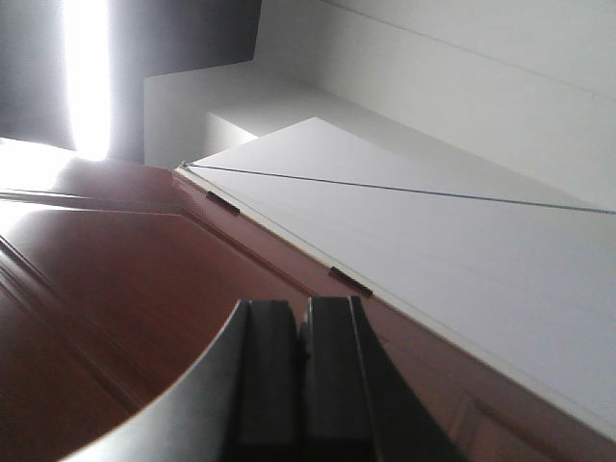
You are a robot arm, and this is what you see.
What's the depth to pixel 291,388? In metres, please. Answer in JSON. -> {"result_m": 0.085}
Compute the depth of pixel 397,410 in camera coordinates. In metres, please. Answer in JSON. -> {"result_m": 0.078}
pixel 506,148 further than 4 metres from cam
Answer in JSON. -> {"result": false}
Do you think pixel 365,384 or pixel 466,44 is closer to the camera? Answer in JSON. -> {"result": "pixel 365,384"}
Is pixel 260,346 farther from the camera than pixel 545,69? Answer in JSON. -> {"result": false}
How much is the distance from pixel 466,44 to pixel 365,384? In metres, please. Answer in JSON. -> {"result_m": 2.511}
